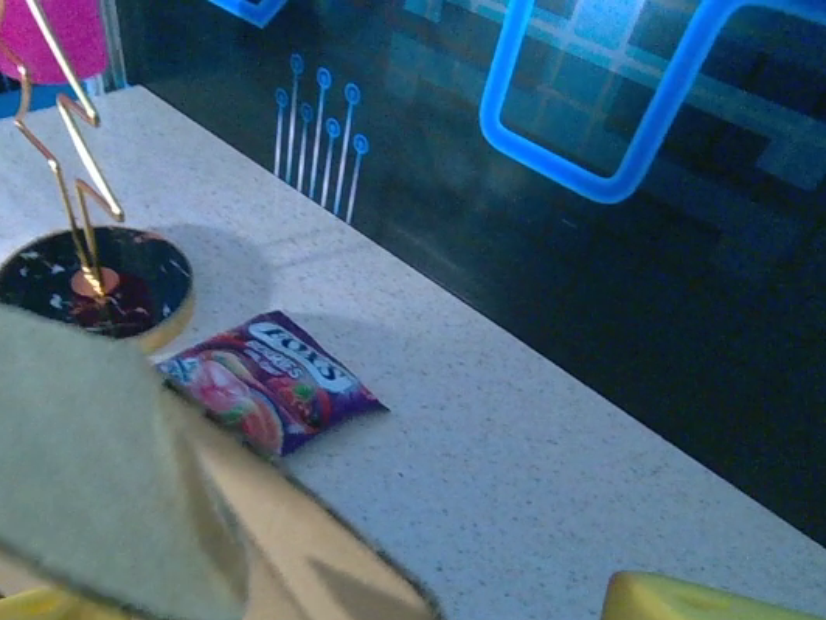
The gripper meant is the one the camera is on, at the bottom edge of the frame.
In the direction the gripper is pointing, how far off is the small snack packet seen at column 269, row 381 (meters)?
That'd be 0.296 m.
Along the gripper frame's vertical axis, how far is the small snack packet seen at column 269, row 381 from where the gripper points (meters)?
Shift 0.109 m down.
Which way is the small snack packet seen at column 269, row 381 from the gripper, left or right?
Left.
